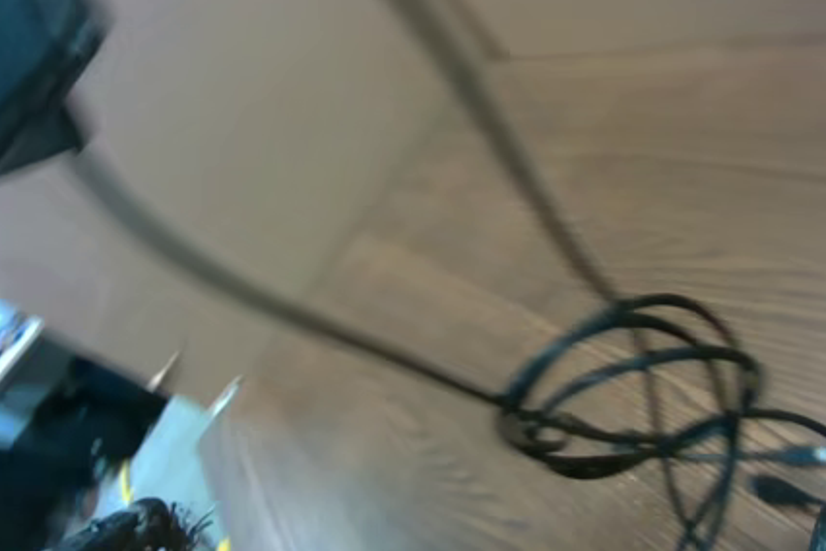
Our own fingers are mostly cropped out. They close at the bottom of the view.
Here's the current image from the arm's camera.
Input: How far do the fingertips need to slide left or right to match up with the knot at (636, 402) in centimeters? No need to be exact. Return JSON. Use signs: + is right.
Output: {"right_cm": 10}
